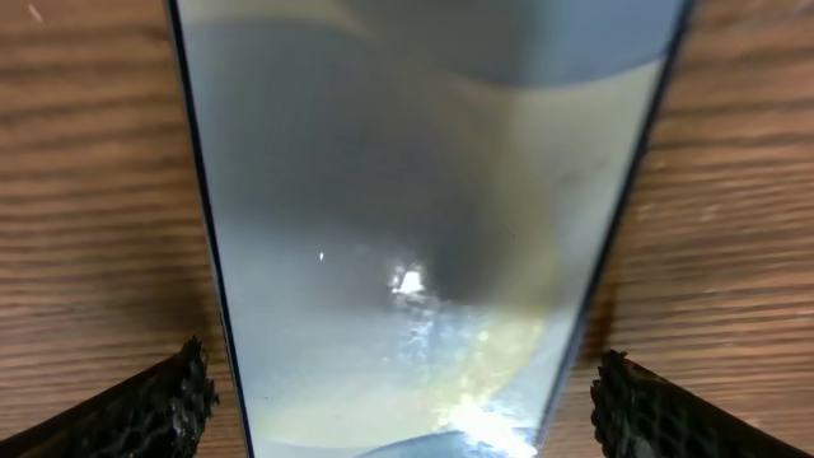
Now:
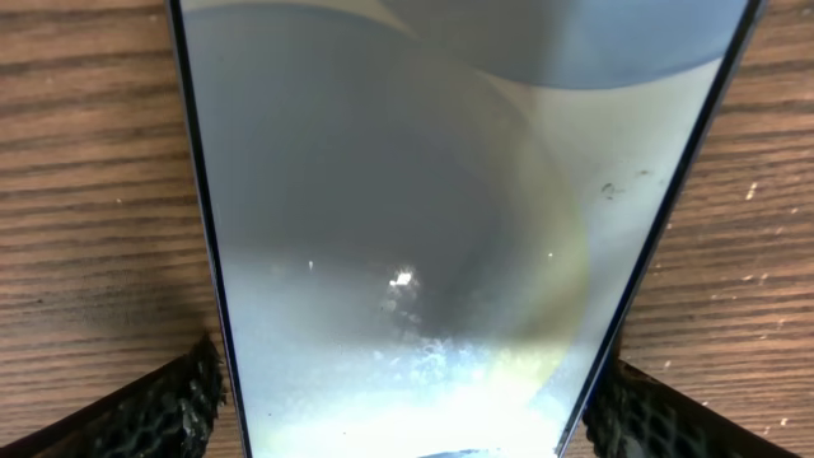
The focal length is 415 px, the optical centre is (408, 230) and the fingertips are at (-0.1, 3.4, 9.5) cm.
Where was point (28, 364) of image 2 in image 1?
[61, 366]
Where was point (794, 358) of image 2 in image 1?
[755, 363]
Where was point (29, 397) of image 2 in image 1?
[62, 397]
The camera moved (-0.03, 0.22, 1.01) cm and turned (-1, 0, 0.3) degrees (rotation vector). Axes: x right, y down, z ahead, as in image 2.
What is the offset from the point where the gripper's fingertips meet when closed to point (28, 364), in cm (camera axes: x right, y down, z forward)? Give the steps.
Same point in image 1: (61, 366)
Lens distortion: small
With the camera's turn undone = (61, 366) rotated by (1, 0, -0.3) degrees = (64, 360)
Disparity in x = 64 − 28 = 36 px
Pixels from centre = 64 − 408 = -344 px
Depth = (focal length × move right − pixels from centre × move ahead) / disparity = (415 × (-0.03) − (-344) × 1.01) / 36 = (-12.45 − (-347.44)) / 36 = 334.99 / 36 = 9.3 cm
Right of the camera = (x − centre x) × depth / focal length = (28 − 408) × 9.3 / 415 = -8.5 cm
Down from the camera = (y − centre y) × depth / focal length = (364 − 230) × 9.3 / 415 = 3.0 cm
Offset = (right, down, depth) − fingertips = (-8.5, 3.0, 9.3) − (-0.1, 3.4, 9.5) = (-8.4, -0.4, -0.2) cm
Would closing now pinch that exact spot? no
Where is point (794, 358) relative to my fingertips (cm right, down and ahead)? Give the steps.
Same point in image 1: (755, 363)
Lens distortion: small
With the camera's turn undone = (755, 363) rotated by (1, 0, -0.3) degrees = (754, 353)
Disparity in x = 754 − 794 = -40 px
Pixels from centre = 754 − 408 = 346 px
Depth = (focal length × move right − pixels from centre × move ahead) / disparity = (415 × (-0.03) − 346 × 1.01) / (-40) = (-12.45 − 349.46) / (-40) = -361.91 / (-40) = 9.0 cm
Right of the camera = (x − centre x) × depth / focal length = (794 − 408) × 9.0 / 415 = 8.4 cm
Down from the camera = (y − centre y) × depth / focal length = (358 − 230) × 9.0 / 415 = 2.8 cm
Offset = (right, down, depth) − fingertips = (8.4, 2.8, 9.0) − (-0.1, 3.4, 9.5) = (8.5, -0.6, -0.5) cm
Would closing now pinch that exact spot? no
